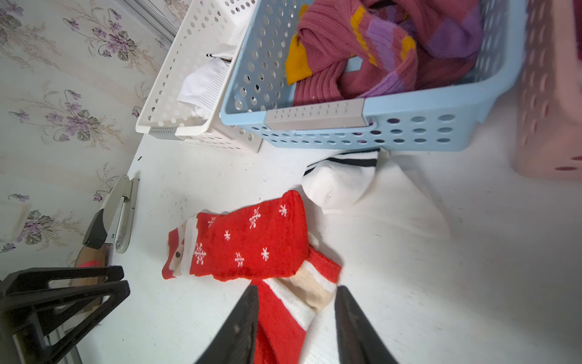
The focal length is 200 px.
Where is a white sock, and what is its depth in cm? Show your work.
Position in the image: (336, 180)
Edges: (304, 190), (374, 172)
Apparent size = √((374 − 304)² + (190 − 172)²) = 72 px
True size ≈ 6.8 cm
Depth = focal length × true size ÷ apparent size = 200 × 6.8 ÷ 72 = 18.9 cm
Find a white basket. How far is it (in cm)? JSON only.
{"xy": [215, 21], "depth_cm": 40.2}
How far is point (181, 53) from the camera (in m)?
0.363
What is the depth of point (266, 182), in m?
0.260
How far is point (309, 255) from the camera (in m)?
0.191
